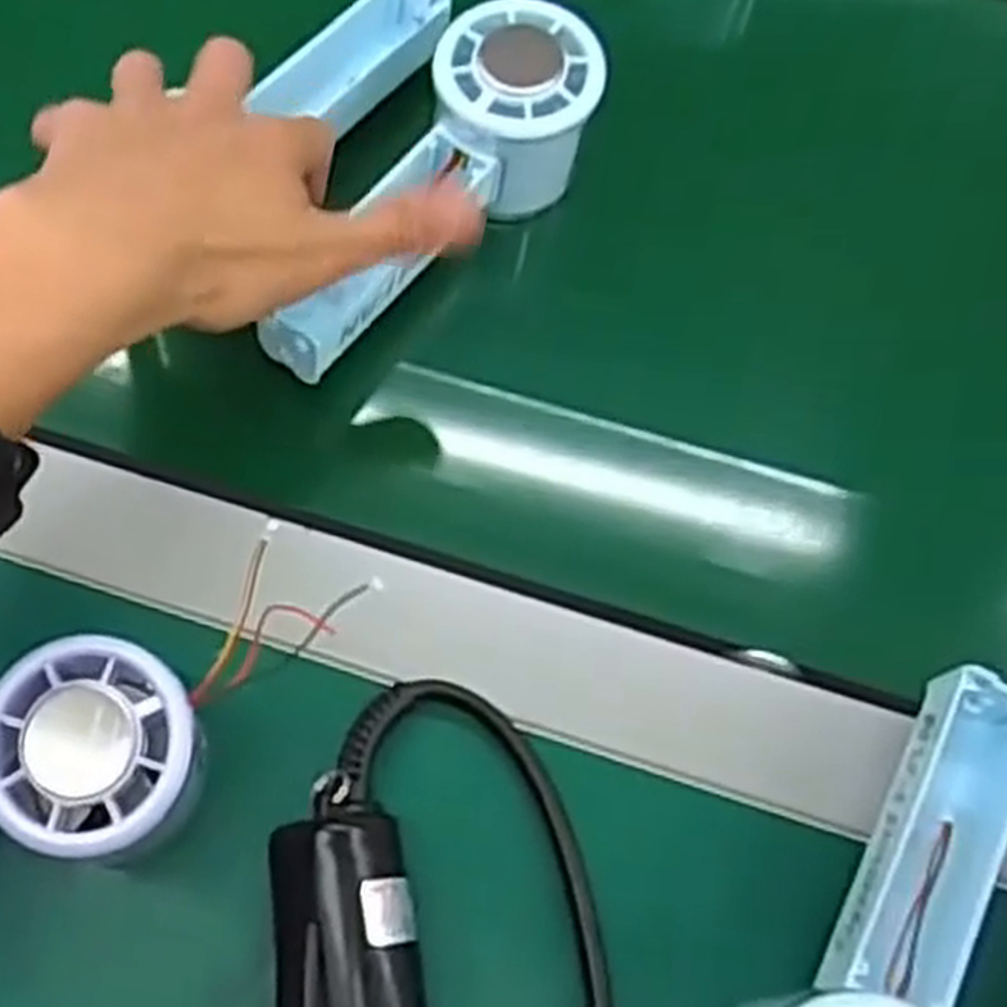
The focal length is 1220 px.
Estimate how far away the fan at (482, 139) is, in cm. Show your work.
Endpoints: (558, 4), (317, 384)
True span: about 15.8 cm
Span in pixels = sqrt((558 - 317)^2 + (384 - 4)^2) = 450 px
Distance = focal length * true span / span in pixels = 1220 * 15.8 / 450 = 42.8 cm
